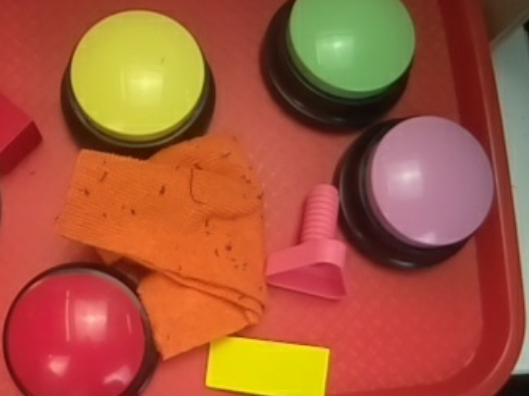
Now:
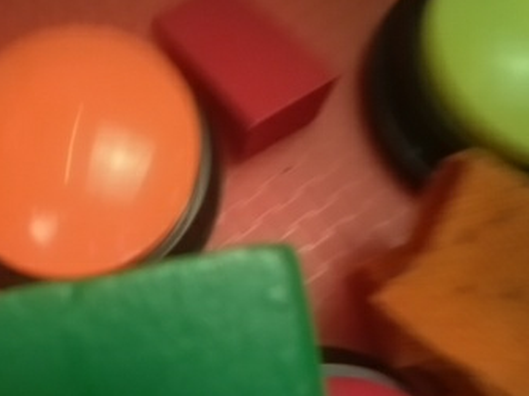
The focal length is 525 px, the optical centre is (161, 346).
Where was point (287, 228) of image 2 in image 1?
[37, 205]
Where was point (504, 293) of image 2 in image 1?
[125, 213]
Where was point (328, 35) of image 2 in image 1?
[43, 87]
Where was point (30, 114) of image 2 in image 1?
out of view
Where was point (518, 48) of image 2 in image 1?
[122, 80]
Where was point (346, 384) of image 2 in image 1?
[71, 277]
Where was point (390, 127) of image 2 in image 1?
[80, 136]
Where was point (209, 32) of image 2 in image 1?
out of view
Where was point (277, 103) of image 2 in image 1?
[7, 142]
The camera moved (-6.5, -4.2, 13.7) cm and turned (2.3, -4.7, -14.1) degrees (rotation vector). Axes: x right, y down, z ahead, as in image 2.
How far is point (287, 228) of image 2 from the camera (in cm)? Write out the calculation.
In image 1: (37, 205)
Lens distortion: small
With the camera's turn undone = (37, 205) rotated by (-2.3, 4.7, 14.1) degrees = (117, 209)
Disparity in x = 117 - 287 = -170 px
Pixels from centre = 117 - 161 = -44 px
Depth = (focal length × move right - pixels from centre × move ahead) / disparity = (525 × (-6.5) - (-44) × 13.7) / (-170) = (-3412.5 - (-602.8)) / (-170) = -2809.7 / (-170) = 16.5 cm
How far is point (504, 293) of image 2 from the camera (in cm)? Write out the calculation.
In image 1: (125, 213)
Lens distortion: too large to triangulate
Depth by eye ≈ 12.3 cm
